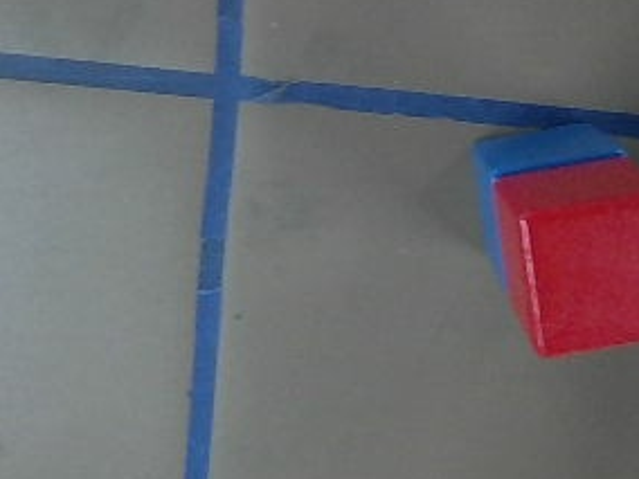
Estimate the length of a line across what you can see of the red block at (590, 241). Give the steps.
True span ≈ 6.1 cm
Edge pixels: (578, 166), (607, 346)
Apparent span = √((607 - 578)² + (346 - 166)²) = 182 px
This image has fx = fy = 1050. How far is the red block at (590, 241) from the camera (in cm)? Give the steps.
Distance from the camera = focal length · true span / apparent span = 1050 · 6.1 / 182 = 35.2 cm
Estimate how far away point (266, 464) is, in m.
0.441
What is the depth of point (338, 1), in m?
0.399
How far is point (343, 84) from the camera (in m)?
0.406
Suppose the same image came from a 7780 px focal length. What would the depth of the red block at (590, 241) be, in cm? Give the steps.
Distance from the camera = focal length · true span / apparent span = 7780 · 6.1 / 182 = 260.8 cm
